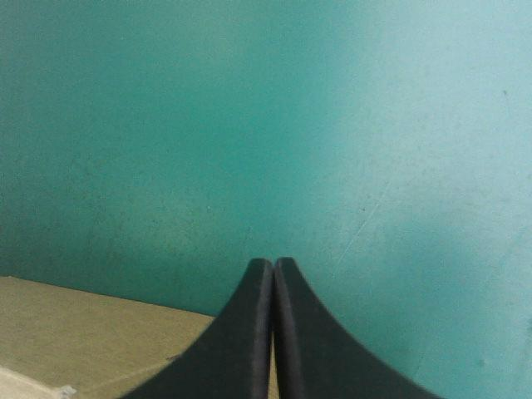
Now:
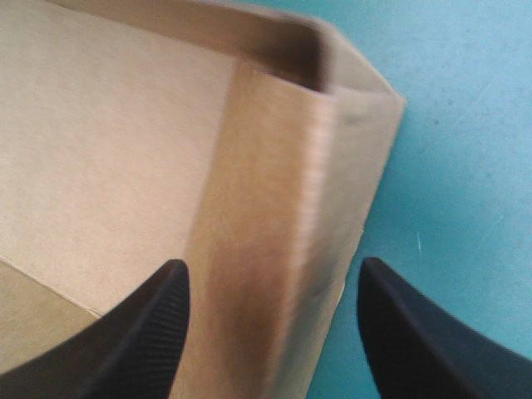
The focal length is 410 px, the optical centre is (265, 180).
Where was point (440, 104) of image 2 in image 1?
[360, 197]
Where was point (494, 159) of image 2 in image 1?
[400, 227]
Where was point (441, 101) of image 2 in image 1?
[361, 195]
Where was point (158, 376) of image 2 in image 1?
on the gripper
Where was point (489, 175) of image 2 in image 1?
[399, 238]
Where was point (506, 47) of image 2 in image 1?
[390, 159]
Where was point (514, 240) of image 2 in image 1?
[425, 278]
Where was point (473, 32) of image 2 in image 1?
[369, 152]
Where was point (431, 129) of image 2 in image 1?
[358, 213]
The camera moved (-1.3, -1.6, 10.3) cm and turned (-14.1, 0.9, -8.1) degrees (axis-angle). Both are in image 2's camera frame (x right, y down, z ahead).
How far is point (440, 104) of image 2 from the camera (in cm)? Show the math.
In image 1: (360, 197)
Lens distortion: small
Without the rotation = (360, 197) rotated by (14.1, -0.9, 8.1) degrees = (359, 108)
Disparity in x = 359 - 440 = -81 px
Pixels from centre = 359 - 265 = 94 px
Depth = (focal length · move right - pixels from centre · move ahead) / disparity = (410 · (-1.3) - 94 · 10.3) / (-81) = (-533 - 968.2) / (-81) = -1501.2 / (-81) = 18.5 cm
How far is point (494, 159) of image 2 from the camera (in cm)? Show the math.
In image 1: (400, 227)
Lens distortion: small
Without the rotation = (400, 227) rotated by (14.1, -0.9, 8.1) degrees = (392, 144)
Disparity in x = 392 - 494 = -102 px
Pixels from centre = 392 - 265 = 127 px
Depth = (focal length · move right - pixels from centre · move ahead) / disparity = (410 · (-1.3) - 127 · 10.3) / (-102) = (-533 - 1308.1) / (-102) = -1841.1 / (-102) = 18.1 cm
